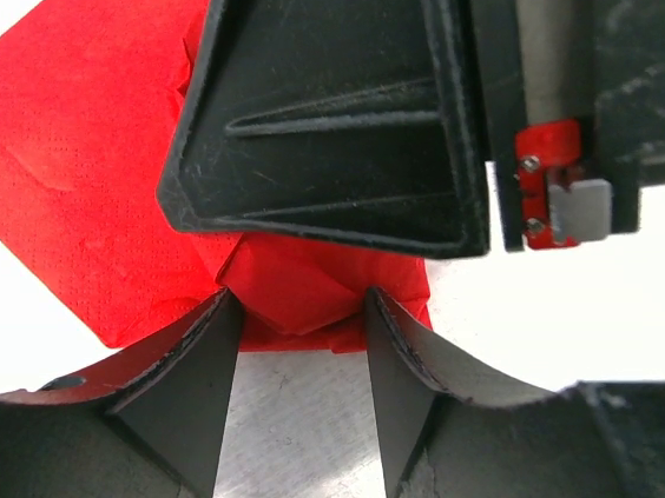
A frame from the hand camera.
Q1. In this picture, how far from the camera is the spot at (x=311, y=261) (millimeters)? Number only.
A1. 147

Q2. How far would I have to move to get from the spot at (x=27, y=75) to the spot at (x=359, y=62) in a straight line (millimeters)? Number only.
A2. 131

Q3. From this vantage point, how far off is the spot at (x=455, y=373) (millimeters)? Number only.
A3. 80

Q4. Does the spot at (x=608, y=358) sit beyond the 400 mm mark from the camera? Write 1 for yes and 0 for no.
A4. 0

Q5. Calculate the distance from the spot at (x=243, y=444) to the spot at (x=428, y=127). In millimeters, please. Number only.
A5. 125

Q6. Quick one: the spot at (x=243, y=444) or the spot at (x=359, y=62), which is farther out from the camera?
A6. spot at (x=243, y=444)

